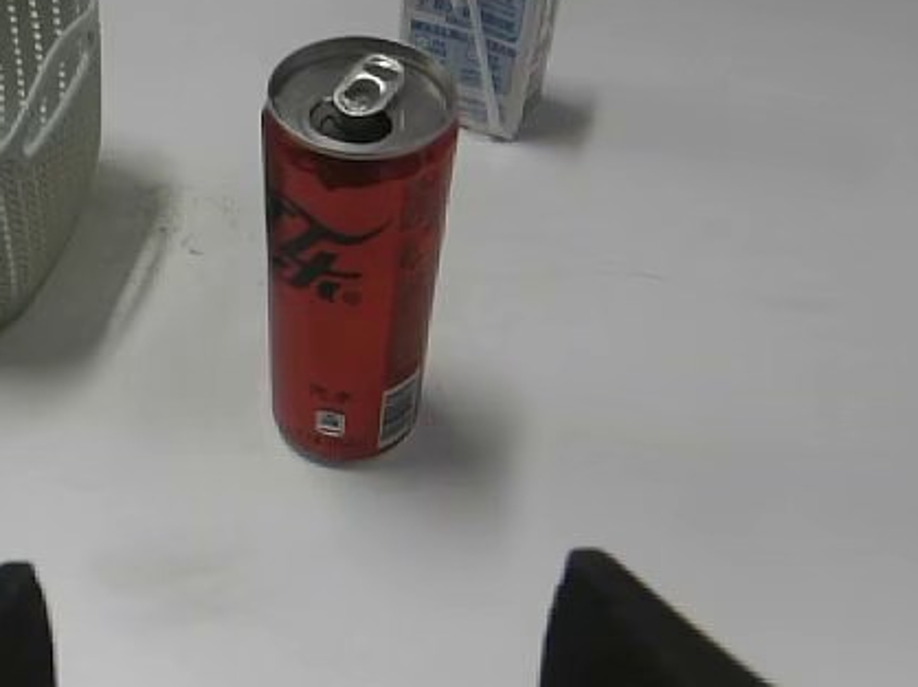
What lateral offset separates the can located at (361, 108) from the gripper's fingertips, in cm?
=> right: 1.9 centimetres
Measure how far the can sits above or below the gripper's centerline in the wrist view. I need it in cm.
=> up: 3.0 centimetres
Along the line the hand is pointing, how far ahead of the fingertips does the can lie, in cm?
=> around 20.0 centimetres
